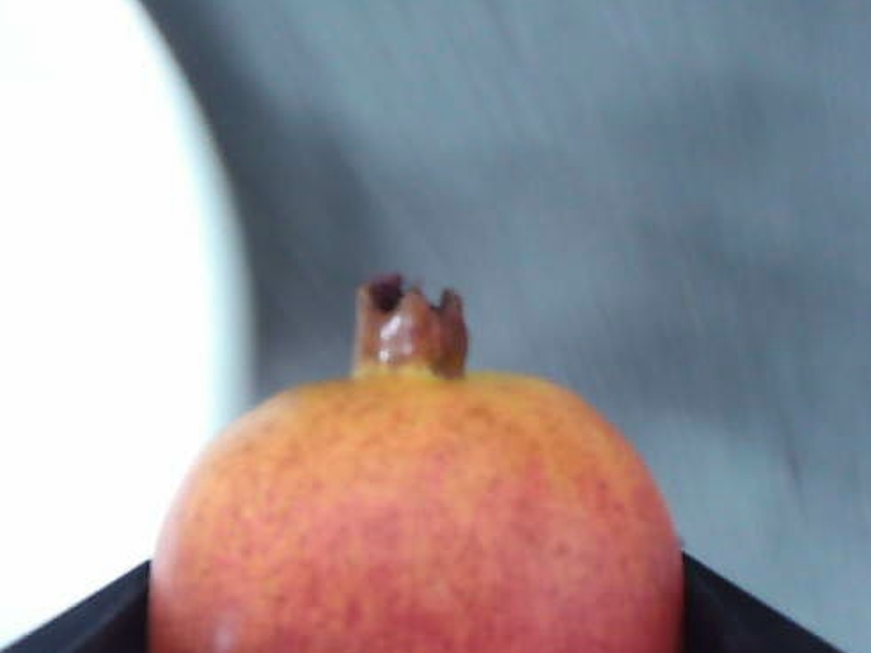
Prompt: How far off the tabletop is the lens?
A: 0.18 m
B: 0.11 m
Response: A

